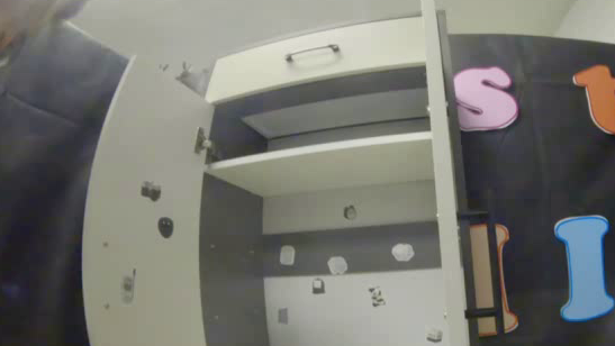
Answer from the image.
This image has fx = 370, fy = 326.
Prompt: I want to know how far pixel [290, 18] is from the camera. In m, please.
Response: Around 2.394 metres.

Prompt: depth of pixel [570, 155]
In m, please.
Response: Somewhere near 0.744 metres.

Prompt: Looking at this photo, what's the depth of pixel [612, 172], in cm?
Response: The camera is 68.4 centimetres from pixel [612, 172].

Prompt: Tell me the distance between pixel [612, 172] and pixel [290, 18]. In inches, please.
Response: Best guess: 91.1 inches.

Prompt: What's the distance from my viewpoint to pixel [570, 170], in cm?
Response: About 73.3 centimetres.

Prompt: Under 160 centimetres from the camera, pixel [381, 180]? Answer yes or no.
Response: yes

